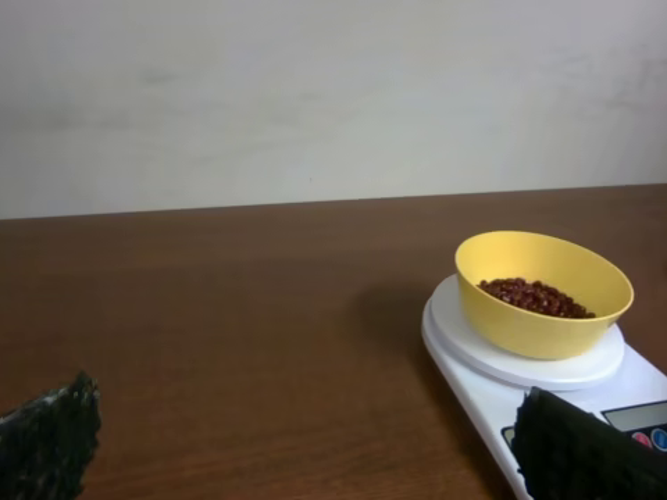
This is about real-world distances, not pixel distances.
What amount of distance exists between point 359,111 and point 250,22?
0.173 metres

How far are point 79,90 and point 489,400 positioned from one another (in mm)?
530

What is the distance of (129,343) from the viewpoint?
368 mm

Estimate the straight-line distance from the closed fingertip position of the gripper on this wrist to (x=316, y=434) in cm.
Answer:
22.3

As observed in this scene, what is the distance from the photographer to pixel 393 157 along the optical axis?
25.27 inches

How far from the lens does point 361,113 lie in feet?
1.970

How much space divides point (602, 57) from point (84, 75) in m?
0.681

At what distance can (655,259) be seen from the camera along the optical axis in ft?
1.774

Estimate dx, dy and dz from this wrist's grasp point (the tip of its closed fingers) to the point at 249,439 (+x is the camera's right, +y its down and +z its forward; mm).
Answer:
(-50, 91, 198)

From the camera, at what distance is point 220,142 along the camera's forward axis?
22.60 inches

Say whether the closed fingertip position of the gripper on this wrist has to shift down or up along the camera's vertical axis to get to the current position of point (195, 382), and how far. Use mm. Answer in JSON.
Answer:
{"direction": "down", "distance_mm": 66}

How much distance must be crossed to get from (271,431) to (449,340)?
145mm

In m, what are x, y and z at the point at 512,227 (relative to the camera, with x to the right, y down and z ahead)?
(0.233, -0.030, 0.601)

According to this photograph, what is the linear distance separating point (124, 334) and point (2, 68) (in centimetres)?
34.6

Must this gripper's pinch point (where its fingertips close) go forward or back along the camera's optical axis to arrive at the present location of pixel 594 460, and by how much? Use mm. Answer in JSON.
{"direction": "back", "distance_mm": 19}

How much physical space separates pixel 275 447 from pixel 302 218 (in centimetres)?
34.9

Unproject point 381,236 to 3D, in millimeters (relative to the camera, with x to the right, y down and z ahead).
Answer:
(58, -16, 560)

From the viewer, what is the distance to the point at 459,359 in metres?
0.334

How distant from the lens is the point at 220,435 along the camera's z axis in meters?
0.294

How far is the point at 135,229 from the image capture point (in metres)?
0.549

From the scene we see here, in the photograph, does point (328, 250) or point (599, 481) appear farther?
point (328, 250)

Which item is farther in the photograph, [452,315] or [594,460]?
[452,315]

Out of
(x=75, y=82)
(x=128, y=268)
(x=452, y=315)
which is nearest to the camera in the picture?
(x=452, y=315)

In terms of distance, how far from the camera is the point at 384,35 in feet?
1.838

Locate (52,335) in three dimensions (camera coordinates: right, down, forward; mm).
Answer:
(-240, 73, 372)

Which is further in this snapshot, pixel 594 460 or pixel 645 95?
pixel 645 95

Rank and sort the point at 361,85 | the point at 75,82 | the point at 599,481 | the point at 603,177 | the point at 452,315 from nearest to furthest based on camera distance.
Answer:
the point at 599,481 → the point at 452,315 → the point at 75,82 → the point at 361,85 → the point at 603,177
